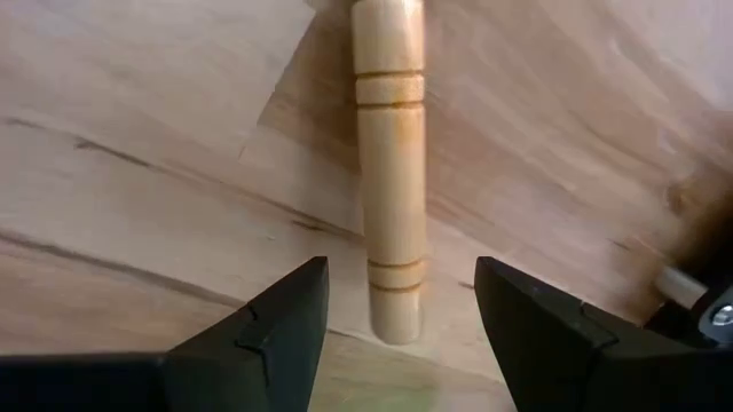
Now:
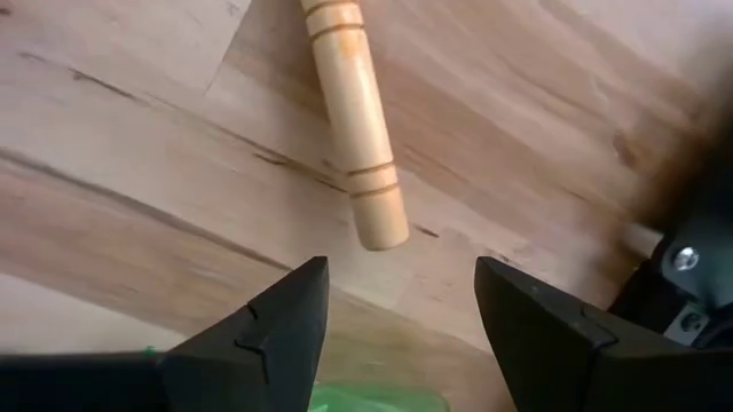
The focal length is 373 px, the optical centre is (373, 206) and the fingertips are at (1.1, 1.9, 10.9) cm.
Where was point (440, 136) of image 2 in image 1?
[493, 194]
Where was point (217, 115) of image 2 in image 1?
[249, 180]
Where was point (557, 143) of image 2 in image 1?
[613, 197]
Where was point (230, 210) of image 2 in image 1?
[262, 277]
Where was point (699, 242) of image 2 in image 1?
out of view
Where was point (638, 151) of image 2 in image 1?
[689, 199]
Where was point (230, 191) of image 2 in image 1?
[262, 259]
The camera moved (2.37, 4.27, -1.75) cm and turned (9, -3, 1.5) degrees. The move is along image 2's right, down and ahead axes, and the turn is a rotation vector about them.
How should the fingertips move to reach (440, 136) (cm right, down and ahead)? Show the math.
Match in image 1: (493, 194)
Lens distortion: small
Without the rotation = (493, 194) rotated by (-9, 3, -1.5) degrees = (516, 250)
Shift in y = 250 − 136 = 114 px
Pixels from centre = 250 − 206 = 44 px
Depth = (focal length × move down − pixels from centre × move ahead) / shift = (373 × 4.27 − 44 × (-1.75)) / 114 = (1592.71 − (-77)) / 114 = 1669.71 / 114 = 14.6 cm
Right of the camera = (x − centre x) × depth / focal length = (440 − 373) × 14.6 / 373 = 2.6 cm
Down from the camera = (y − centre y) × depth / focal length = (136 − 206) × 14.6 / 373 = -2.7 cm
From the fingertips = (right, down, depth) − fingertips = (2.6, -2.7, 14.6) − (1.1, 1.9, 10.9) = (1.5, -4.6, 3.7) cm
Between the fingers? no
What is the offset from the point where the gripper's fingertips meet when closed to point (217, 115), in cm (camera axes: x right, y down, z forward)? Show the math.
Match in image 1: (249, 180)
Lens distortion: small
Without the rotation = (249, 180) rotated by (-9, 3, -1.5) degrees = (270, 242)
Shift in y = 242 − 115 = 127 px
Pixels from centre = 242 − 206 = 36 px
Depth = (focal length × move down − pixels from centre × move ahead) / shift = (373 × 4.27 − 36 × (-1.75)) / 127 = (1592.71 − (-63)) / 127 = 1655.71 / 127 = 13.0 cm
Right of the camera = (x − centre x) × depth / focal length = (217 − 373) × 13.0 / 373 = -5.4 cm
Down from the camera = (y − centre y) × depth / focal length = (115 − 206) × 13.0 / 373 = -3.2 cm
From the fingertips = (right, down, depth) − fingertips = (-5.4, -3.2, 13.0) − (1.1, 1.9, 10.9) = (-6.5, -5.1, 2.1) cm
Between the fingers? no
